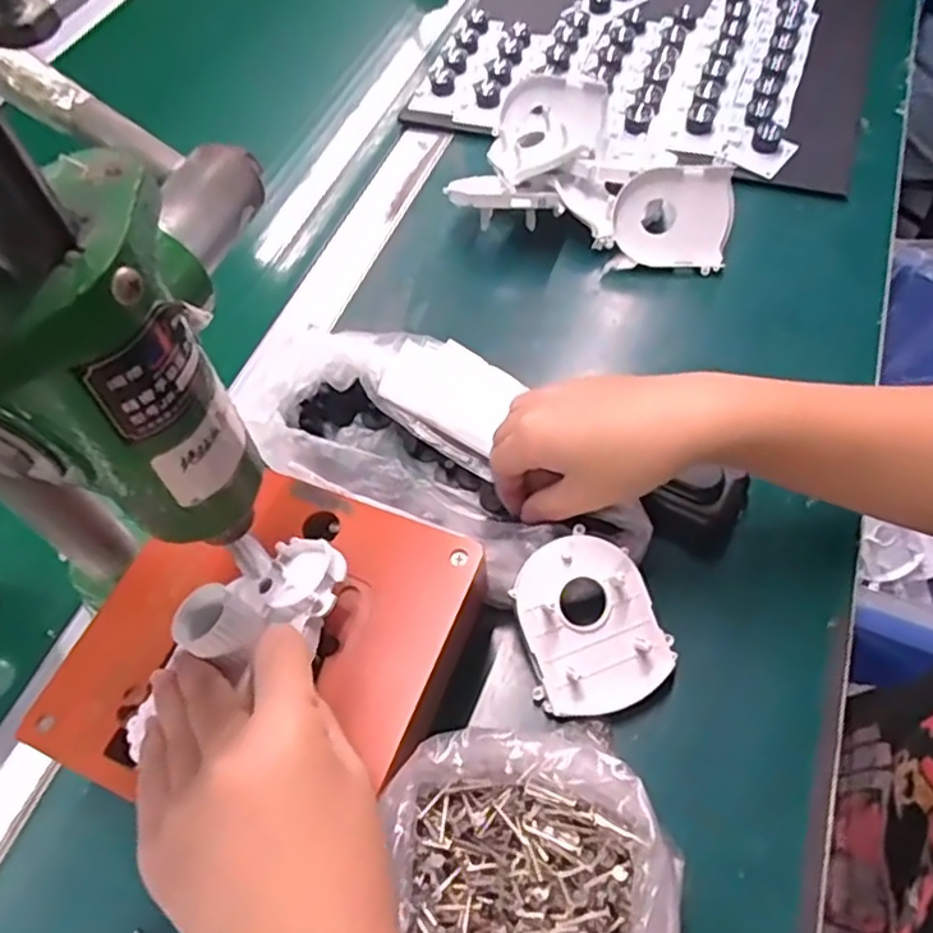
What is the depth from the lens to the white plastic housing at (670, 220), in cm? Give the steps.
Edge pixels: (611, 220), (733, 220)
Actual size parallel to the image plane ~ 8.4 cm
Apparent size = 733 - 611 = 122 px
Focal length ~ 730 px
Distance from the camera = focal length * actual size / apparent size = 730 * 8.4 / 122 = 50.3 cm
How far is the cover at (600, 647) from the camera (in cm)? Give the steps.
Edge pixels: (545, 544), (625, 709)
Actual size parallel to the image plane ~ 9.0 cm
Apparent size = sqrt((625 - 545)**2 + (709 - 544)**2) = 183 px
Distance from the camera = focal length * actual size / apparent size = 730 * 9.0 / 183 = 35.9 cm
